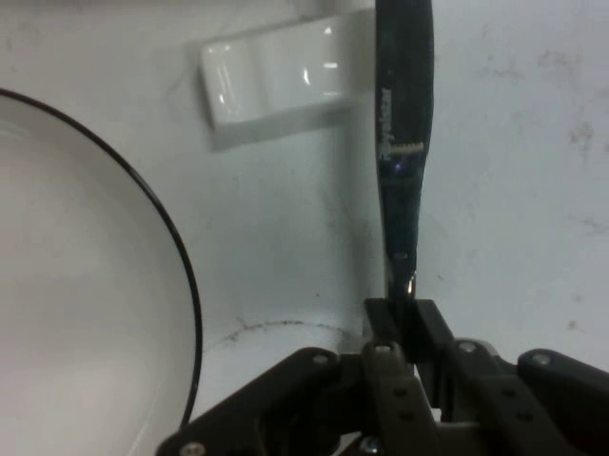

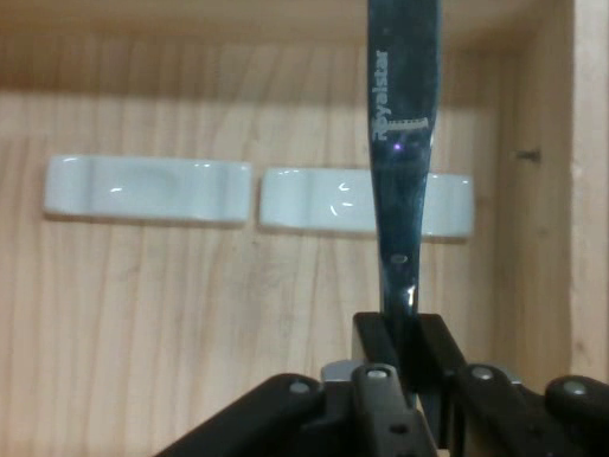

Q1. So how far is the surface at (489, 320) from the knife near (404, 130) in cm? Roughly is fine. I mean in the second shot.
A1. 22 cm

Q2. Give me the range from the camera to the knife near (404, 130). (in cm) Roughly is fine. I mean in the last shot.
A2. 17 cm

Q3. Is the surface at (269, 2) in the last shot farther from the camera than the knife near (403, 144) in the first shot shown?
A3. yes

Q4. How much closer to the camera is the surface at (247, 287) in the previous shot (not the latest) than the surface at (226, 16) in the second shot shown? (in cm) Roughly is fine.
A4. 14 cm

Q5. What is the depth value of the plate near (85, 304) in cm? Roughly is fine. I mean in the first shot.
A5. 22 cm

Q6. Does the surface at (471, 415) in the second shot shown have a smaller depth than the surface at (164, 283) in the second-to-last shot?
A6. yes

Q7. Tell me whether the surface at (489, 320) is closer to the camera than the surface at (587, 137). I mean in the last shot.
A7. no

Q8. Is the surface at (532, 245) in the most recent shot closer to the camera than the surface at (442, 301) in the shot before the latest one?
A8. no

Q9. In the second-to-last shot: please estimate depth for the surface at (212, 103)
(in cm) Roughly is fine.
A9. 21 cm

